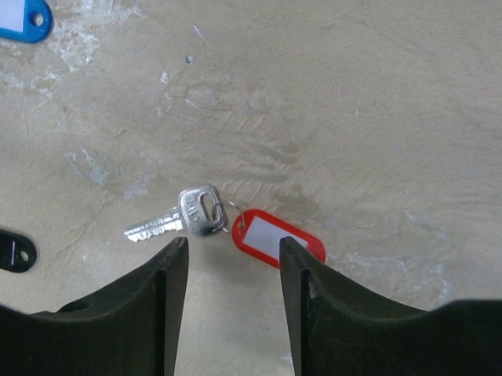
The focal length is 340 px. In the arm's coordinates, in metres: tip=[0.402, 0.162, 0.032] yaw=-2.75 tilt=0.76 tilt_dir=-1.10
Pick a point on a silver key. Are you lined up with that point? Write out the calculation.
Silver key: at (191, 214)
Going straight down, the gripper lands at: (235, 237)
Error right in the image ~ -0.023 m
Error up in the image ~ 0.010 m
Image right, in the arm's axes = (cos(yaw), sin(yaw)) = (cos(-2.75), sin(-2.75)) = (-0.924, -0.382)
Image up, in the arm's axes = (-sin(yaw), cos(yaw)) = (0.382, -0.924)
Move = error right * image right + error up * image up = -0.023 * (-0.924, -0.382) + 0.010 * (0.382, -0.924) = (0.025, 0.000) m
New position = tip + move = (0.402, 0.162) + (0.025, 0.000) = (0.427, 0.162) m
Distance to move = sqrt(0.025**2 + 0.000**2) = 0.025 m
Lined up (within 0.02 m)? 0.025 >= 0.02, so no
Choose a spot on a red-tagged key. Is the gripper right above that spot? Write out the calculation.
Red-tagged key: at (257, 231)
Going straight down, the gripper lands at: (235, 237)
Error right in the image ~ 0.011 m
Error up in the image ~ 0.003 m
Image right, in the arm's axes = (cos(yaw), sin(yaw)) = (cos(-2.75), sin(-2.75)) = (-0.924, -0.382)
Image up, in the arm's axes = (-sin(yaw), cos(yaw)) = (0.382, -0.924)
Move = error right * image right + error up * image up = 0.011 * (-0.924, -0.382) + 0.003 * (0.382, -0.924) = (-0.009, -0.007) m
New position = tip + move = (0.402, 0.162) + (-0.009, -0.007) = (0.393, 0.155) m
Distance to move = sqrt((-0.009)**2 + (-0.007)**2) = 0.011 m
Lined up (within 0.02 m)? 0.011 < 0.02, so yes
